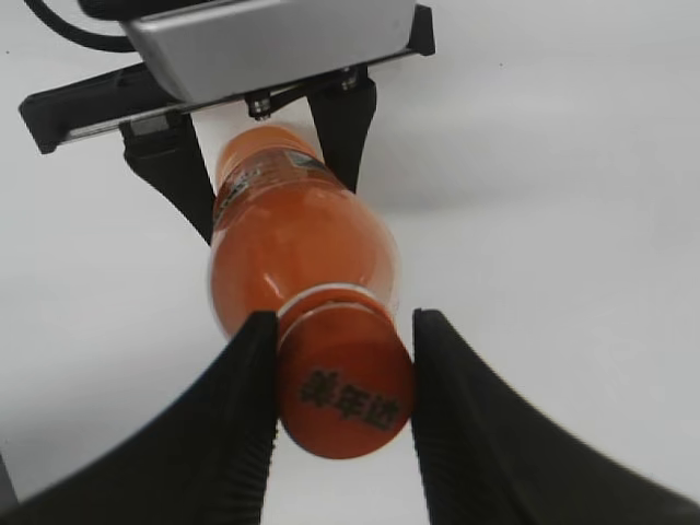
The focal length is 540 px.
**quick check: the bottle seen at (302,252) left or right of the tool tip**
left

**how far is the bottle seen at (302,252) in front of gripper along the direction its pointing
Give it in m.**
roughly 0.020 m

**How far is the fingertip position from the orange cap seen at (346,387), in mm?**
roughly 21 mm

